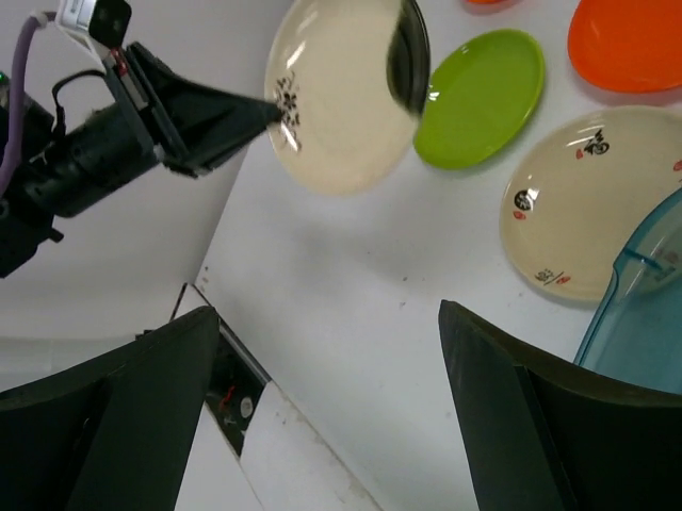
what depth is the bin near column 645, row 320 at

28.1 cm.

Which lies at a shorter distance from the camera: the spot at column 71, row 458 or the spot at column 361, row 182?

The spot at column 71, row 458.

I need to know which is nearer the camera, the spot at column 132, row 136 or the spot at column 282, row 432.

The spot at column 132, row 136.

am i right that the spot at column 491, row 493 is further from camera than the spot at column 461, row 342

Nope.

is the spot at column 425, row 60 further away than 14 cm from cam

Yep.

